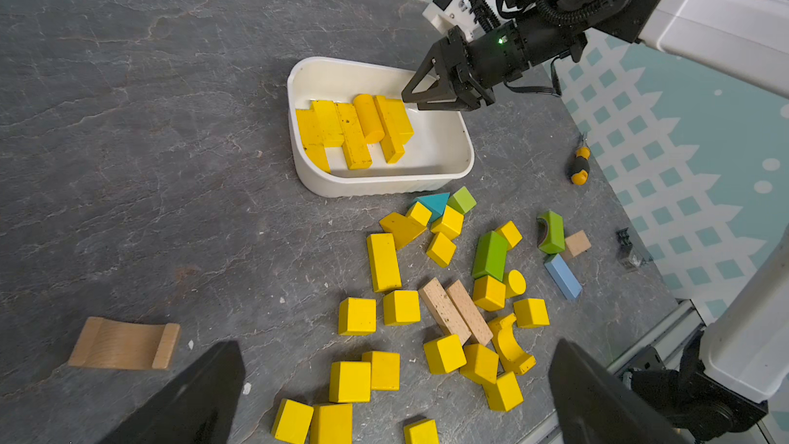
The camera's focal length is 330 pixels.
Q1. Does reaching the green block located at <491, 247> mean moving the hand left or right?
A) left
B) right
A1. B

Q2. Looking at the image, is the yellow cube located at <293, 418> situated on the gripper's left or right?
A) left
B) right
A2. A

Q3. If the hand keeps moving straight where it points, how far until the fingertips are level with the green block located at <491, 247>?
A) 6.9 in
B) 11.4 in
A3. B

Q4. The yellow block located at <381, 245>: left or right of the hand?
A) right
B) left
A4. B

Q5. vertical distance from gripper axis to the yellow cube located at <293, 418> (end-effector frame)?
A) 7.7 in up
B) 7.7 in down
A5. B

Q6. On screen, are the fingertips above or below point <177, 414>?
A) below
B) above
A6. B

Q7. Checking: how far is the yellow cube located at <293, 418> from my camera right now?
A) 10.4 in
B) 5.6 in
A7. A

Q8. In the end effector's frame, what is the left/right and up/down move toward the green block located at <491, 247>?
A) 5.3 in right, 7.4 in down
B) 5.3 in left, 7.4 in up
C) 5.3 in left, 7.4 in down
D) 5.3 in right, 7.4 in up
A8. A

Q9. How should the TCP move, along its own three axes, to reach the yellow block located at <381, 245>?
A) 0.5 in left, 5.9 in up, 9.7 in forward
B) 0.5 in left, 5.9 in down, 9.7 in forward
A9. B

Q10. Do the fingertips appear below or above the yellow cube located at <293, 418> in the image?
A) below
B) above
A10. B

